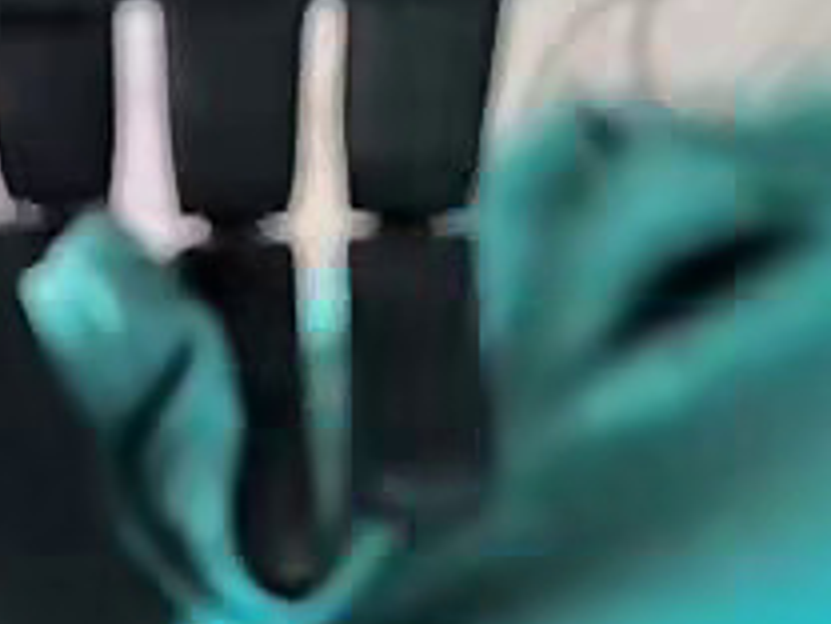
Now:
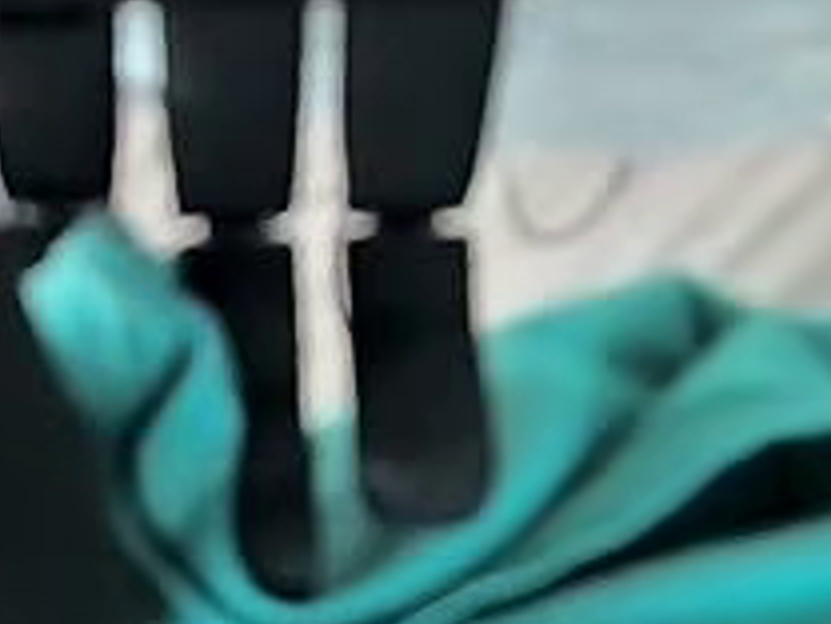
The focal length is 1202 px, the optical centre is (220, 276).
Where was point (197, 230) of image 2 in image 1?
on the gripper
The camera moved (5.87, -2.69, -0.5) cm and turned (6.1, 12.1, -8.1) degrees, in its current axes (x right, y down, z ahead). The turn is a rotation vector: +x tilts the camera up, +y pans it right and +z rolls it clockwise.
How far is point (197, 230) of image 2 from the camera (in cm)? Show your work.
In image 1: it moves with the camera, so can't triangulate
Estimated depth ≈ 15.4 cm
